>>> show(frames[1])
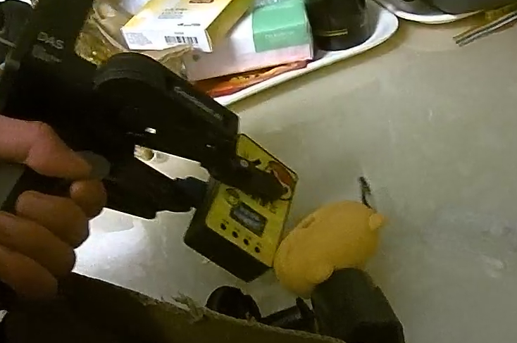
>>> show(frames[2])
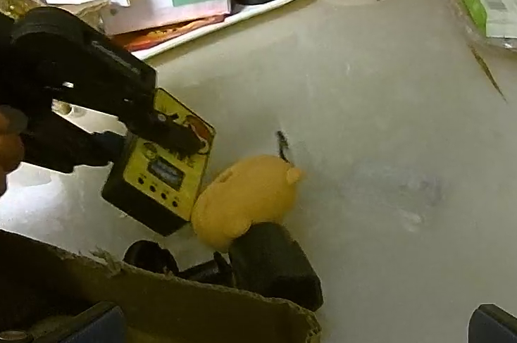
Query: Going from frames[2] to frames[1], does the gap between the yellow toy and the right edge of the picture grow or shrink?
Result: Shrink.
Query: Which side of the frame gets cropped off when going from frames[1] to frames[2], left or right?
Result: Left.
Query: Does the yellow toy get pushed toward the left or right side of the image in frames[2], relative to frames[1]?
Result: Left.
